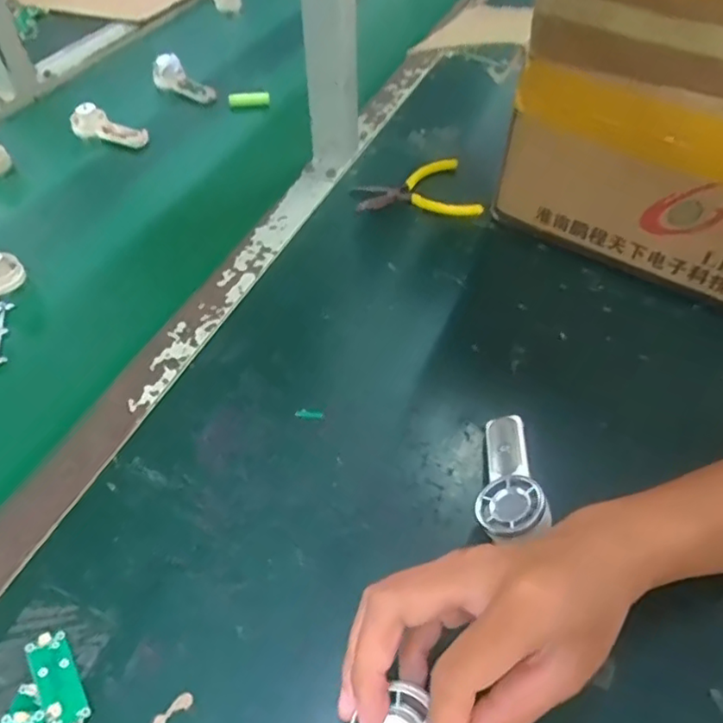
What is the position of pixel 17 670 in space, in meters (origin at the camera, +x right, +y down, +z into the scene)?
(-0.176, 0.159, 0.311)

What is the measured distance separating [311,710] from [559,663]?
13.5 centimetres

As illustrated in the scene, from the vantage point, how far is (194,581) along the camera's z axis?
0.35m

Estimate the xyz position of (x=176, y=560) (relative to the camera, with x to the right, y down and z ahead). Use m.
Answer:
(-0.109, 0.117, 0.357)

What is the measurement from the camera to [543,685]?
0.24 m

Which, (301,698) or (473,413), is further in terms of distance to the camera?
(473,413)

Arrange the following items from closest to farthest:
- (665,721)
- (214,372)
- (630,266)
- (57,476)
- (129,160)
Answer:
(665,721), (57,476), (214,372), (630,266), (129,160)

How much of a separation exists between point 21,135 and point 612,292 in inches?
25.89

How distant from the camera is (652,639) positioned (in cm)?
32.3

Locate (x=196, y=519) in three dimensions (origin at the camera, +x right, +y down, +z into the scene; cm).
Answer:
(-10.2, 9.8, 37.5)

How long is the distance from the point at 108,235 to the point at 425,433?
484 mm

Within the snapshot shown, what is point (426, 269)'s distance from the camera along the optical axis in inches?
21.01

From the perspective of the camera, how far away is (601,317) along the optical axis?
0.50 metres

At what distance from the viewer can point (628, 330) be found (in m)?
0.48

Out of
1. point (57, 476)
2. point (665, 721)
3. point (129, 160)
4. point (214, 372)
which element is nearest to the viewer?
point (665, 721)

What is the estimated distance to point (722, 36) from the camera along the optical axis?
14.08 inches

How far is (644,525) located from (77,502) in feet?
1.07

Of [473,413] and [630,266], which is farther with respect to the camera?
[630,266]

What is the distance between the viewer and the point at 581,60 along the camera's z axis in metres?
0.44

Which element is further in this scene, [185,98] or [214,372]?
[185,98]

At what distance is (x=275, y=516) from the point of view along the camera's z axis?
0.38 m

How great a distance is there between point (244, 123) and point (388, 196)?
26.5 centimetres

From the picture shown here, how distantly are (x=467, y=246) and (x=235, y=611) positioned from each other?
0.37m
